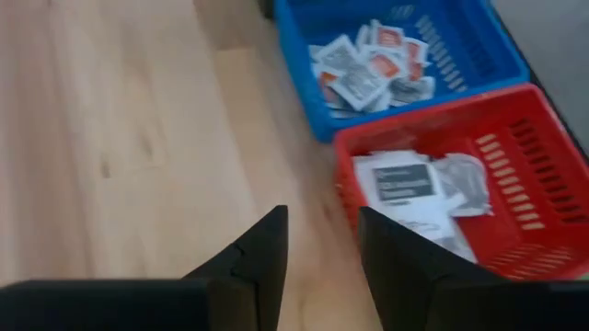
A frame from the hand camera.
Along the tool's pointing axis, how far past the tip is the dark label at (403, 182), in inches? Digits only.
2.6
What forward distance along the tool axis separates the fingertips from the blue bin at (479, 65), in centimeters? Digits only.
13.9
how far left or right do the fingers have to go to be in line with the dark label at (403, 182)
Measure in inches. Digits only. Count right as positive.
2.1
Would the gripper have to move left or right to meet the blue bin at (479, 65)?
right
